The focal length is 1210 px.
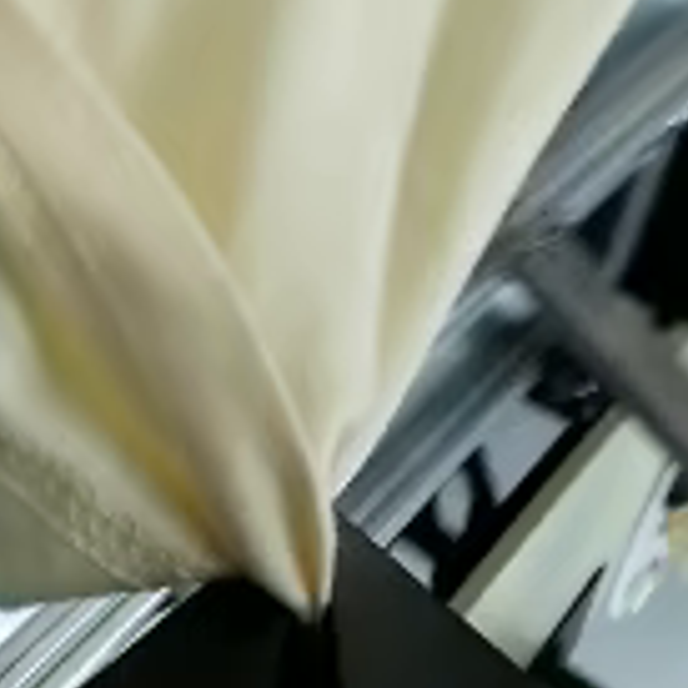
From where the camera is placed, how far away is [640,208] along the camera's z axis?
667 mm

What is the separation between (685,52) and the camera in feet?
2.067

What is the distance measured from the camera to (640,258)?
696 mm

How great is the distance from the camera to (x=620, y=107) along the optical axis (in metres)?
0.598

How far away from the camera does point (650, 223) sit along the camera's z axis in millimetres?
685

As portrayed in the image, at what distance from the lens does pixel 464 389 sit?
2.136 ft
